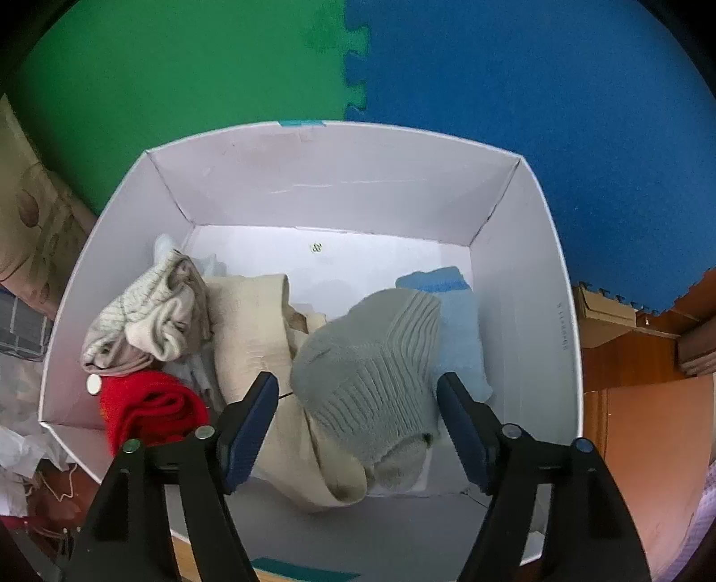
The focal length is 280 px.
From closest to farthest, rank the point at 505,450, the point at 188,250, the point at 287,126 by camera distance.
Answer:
the point at 505,450, the point at 287,126, the point at 188,250

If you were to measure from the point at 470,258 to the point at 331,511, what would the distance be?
0.228 m

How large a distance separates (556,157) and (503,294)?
0.873 feet

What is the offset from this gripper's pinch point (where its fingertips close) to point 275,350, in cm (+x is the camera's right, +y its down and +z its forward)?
(-4.3, -1.2, 0.8)

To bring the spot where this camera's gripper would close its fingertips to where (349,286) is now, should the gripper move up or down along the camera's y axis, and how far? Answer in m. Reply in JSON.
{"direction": "up", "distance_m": 0.050}

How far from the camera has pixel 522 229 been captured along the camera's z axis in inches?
5.86

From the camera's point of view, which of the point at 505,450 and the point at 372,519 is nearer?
the point at 505,450

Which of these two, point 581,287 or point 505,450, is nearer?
point 505,450

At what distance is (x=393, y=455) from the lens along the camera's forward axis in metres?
0.095

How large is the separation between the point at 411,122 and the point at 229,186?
0.223 meters

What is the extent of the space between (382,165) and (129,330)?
0.186 metres

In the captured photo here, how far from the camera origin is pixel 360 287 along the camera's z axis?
0.224 meters

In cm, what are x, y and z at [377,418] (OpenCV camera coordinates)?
(0.8, 4.3, 9.7)

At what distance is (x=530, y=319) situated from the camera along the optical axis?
13.5cm

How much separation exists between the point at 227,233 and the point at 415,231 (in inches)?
7.03

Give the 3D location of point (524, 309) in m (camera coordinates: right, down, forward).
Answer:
(0.099, 0.004, 0.143)

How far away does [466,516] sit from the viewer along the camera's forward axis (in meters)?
0.117

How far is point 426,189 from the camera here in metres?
0.186

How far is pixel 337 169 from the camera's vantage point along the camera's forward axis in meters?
0.181

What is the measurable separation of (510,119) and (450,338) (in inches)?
11.06

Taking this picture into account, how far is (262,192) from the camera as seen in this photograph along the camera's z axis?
0.206 meters

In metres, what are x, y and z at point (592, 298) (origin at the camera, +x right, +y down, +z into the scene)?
(0.561, -0.011, 0.484)

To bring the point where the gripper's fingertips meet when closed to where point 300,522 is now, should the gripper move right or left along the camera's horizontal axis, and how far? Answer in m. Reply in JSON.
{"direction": "left", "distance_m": 0.030}

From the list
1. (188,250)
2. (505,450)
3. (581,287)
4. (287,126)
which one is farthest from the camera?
(581,287)

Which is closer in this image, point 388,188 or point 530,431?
point 530,431

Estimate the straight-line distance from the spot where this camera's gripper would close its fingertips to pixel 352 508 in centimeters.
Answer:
8.8

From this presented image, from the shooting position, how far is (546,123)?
8.76 inches
